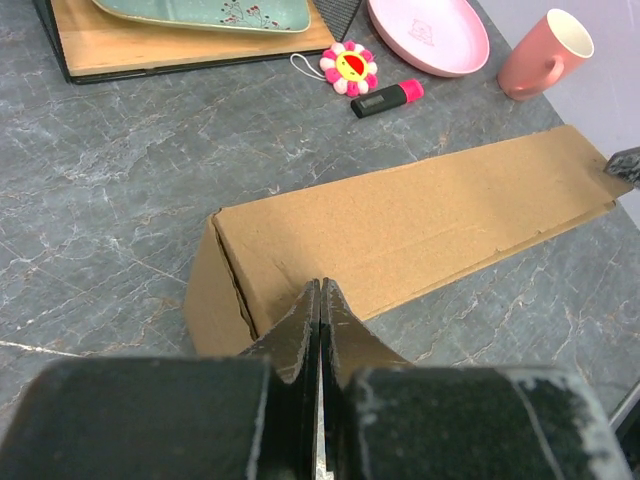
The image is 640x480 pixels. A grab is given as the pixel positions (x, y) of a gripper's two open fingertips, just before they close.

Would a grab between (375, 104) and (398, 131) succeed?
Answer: No

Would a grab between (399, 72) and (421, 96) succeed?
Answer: No

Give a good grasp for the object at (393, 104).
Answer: [[386, 84], [404, 113]]

